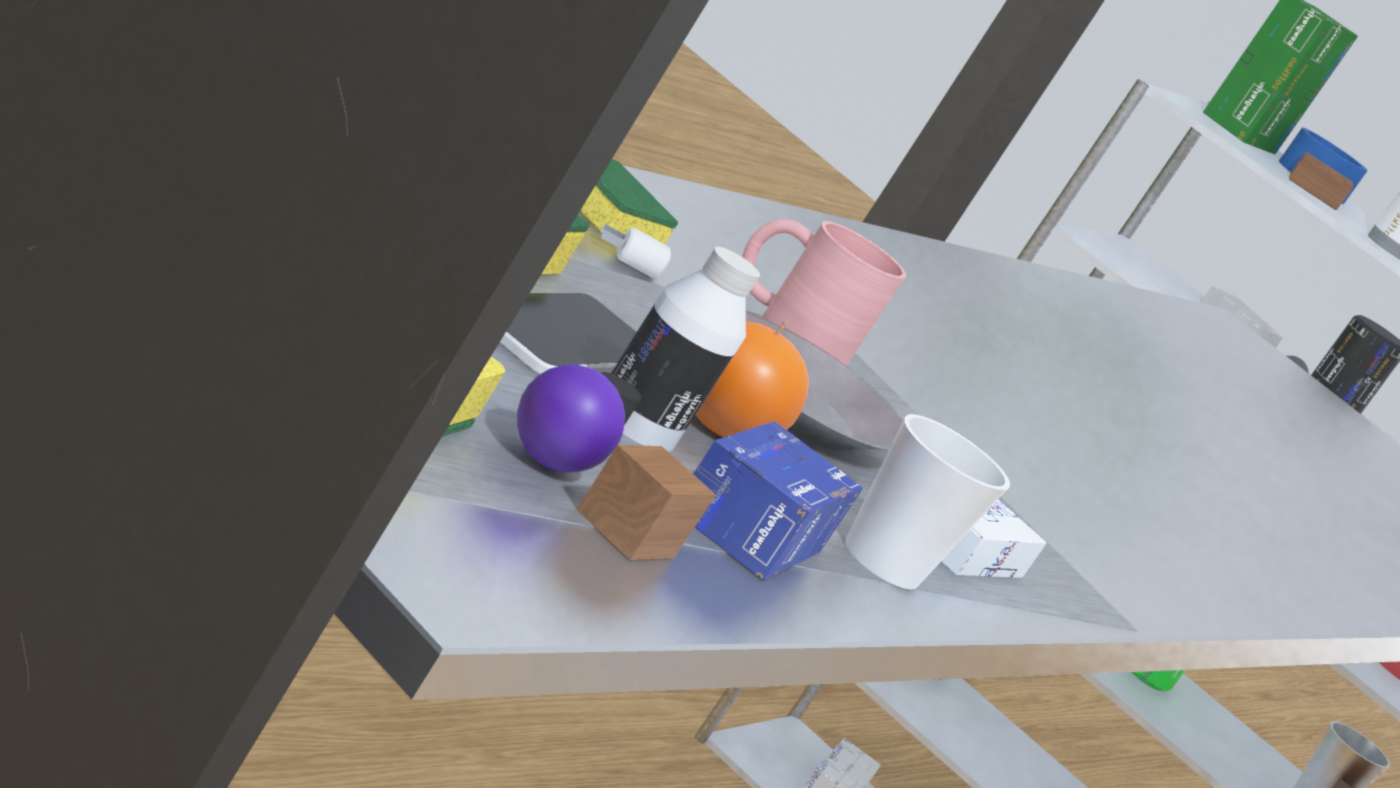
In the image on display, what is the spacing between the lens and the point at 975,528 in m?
1.603

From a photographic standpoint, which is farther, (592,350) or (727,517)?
(592,350)

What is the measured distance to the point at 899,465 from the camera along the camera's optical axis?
1508 millimetres

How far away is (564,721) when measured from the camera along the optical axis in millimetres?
3208

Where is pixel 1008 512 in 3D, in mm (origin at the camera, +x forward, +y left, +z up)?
(1671, -196, -75)

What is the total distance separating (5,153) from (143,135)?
8.5cm

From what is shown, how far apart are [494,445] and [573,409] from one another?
1.94 inches

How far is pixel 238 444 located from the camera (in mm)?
1047

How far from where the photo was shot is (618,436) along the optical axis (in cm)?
136.9

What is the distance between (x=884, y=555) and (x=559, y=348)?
0.224m

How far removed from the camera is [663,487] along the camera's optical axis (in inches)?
52.18

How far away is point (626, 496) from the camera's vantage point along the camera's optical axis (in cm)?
133.7

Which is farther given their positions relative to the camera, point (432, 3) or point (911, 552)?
point (911, 552)

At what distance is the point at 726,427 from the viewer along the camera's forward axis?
5.111 ft

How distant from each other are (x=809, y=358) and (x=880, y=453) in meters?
0.086

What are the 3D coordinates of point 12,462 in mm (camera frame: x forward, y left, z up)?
(1122, 294, -29)

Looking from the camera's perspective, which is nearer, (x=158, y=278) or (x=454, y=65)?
(x=454, y=65)
